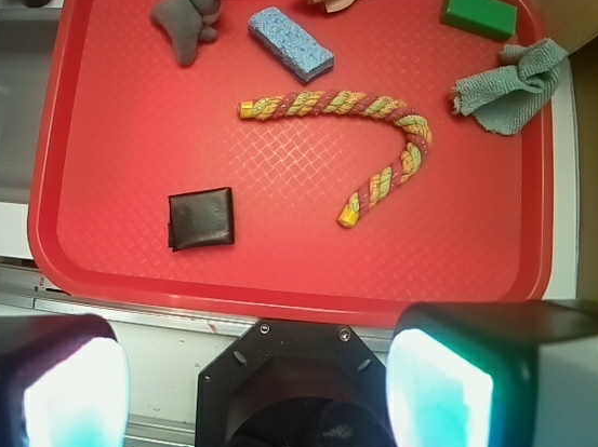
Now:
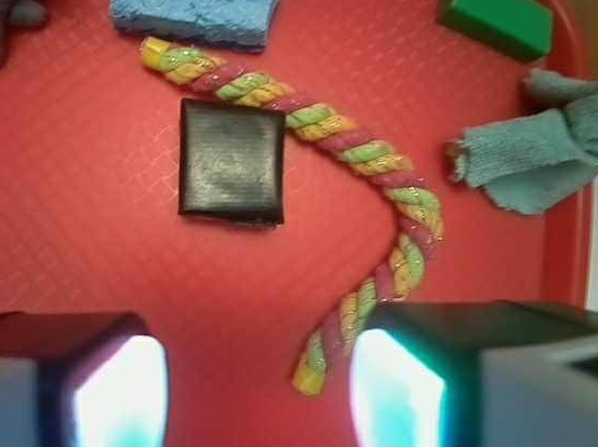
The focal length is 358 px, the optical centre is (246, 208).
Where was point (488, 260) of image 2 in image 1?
[483, 163]
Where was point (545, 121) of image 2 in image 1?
[503, 70]
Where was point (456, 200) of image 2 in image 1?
[458, 127]
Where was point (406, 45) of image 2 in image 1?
[420, 38]
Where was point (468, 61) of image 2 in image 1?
[462, 44]
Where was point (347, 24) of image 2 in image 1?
[384, 28]
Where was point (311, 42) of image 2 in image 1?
[363, 40]
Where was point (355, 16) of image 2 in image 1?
[388, 24]
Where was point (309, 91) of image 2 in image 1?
[363, 67]
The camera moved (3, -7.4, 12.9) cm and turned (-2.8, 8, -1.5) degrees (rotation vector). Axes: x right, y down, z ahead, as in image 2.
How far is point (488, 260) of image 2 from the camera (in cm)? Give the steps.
In image 1: (483, 163)
Lens distortion: too large to triangulate
Depth ≈ 18.0 cm
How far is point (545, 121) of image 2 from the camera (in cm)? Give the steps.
In image 1: (503, 70)
Lens distortion: too large to triangulate
Depth ≈ 14.5 cm
